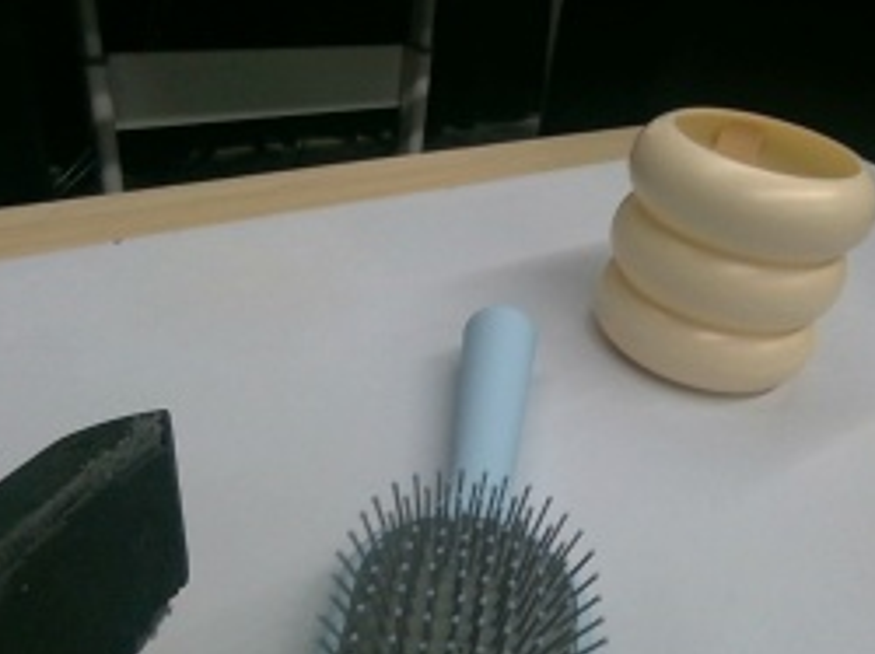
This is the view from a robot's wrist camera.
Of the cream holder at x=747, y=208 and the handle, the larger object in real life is the cream holder.
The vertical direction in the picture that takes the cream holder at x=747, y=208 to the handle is down.
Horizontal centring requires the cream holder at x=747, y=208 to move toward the left.
